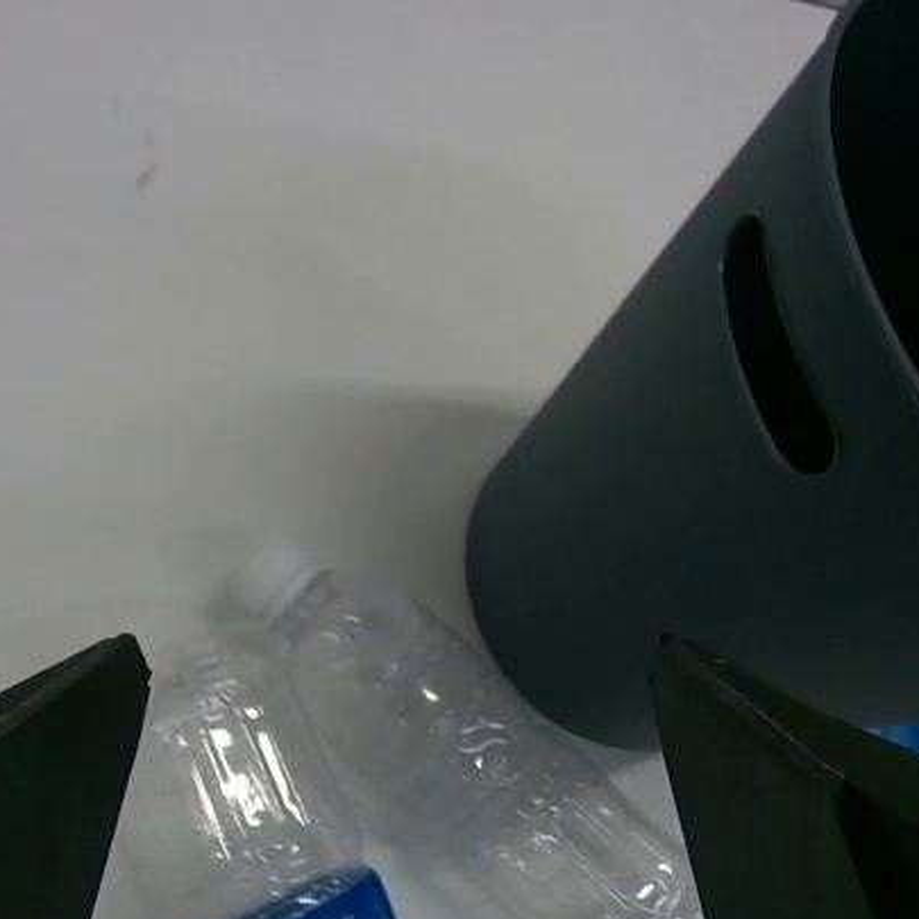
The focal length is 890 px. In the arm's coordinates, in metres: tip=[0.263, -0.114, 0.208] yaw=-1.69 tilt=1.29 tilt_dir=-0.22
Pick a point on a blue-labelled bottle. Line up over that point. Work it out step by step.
Blue-labelled bottle: at (241, 829)
Going straight down, the gripper lands at: (228, 799)
Offset right in the image ~ 0.005 m
Offset up in the image ~ -0.009 m
Image right, in the arm's axes = (cos(yaw), sin(yaw)) = (cos(-1.69), sin(-1.69)) = (-0.119, -0.993)
Image up, in the arm's axes = (-sin(yaw), cos(yaw)) = (0.993, -0.119)
Move = offset right * image right + offset up * image up = 0.005 * (-0.119, -0.993) + (-0.009) * (0.993, -0.119) = (-0.010, -0.004) m
Goal = tip + move = (0.263, -0.114) + (-0.010, -0.004) = (0.253, -0.118) m
Length of the move = sqrt((-0.010)**2 + (-0.004)**2) = 0.011 m
Already lined up (within 0.02 m)? 0.011 < 0.02, so yes
